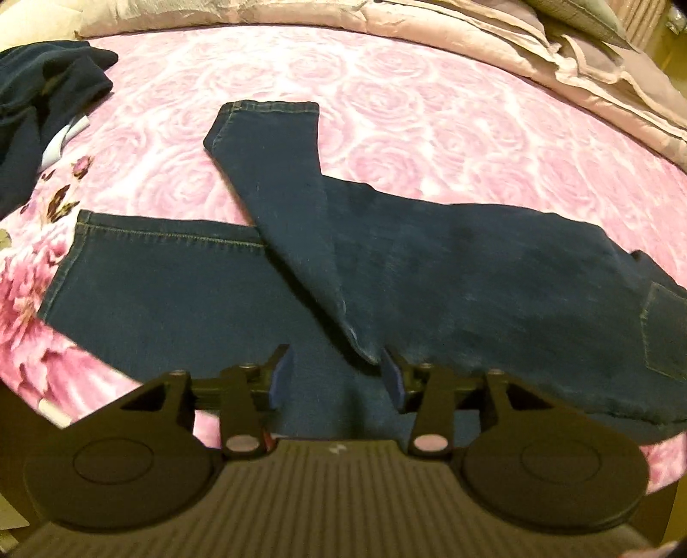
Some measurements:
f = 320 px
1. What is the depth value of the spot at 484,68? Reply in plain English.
The depth of the spot at 484,68 is 48.0 centimetres.
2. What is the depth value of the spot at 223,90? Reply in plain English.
The depth of the spot at 223,90 is 38.0 centimetres.
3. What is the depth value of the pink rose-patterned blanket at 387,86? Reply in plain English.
The depth of the pink rose-patterned blanket at 387,86 is 40.8 centimetres.
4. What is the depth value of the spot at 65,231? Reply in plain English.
The depth of the spot at 65,231 is 26.4 centimetres.
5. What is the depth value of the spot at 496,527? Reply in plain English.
The depth of the spot at 496,527 is 3.6 centimetres.
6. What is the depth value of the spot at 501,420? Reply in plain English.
The depth of the spot at 501,420 is 6.5 centimetres.
